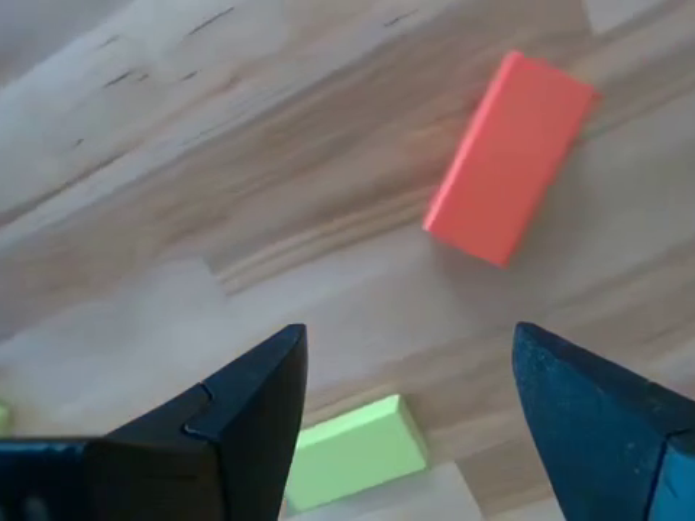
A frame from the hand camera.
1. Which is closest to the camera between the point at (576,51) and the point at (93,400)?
The point at (576,51).
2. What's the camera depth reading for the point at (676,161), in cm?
16.2 centimeters.
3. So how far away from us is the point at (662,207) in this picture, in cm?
16.7 centimeters.
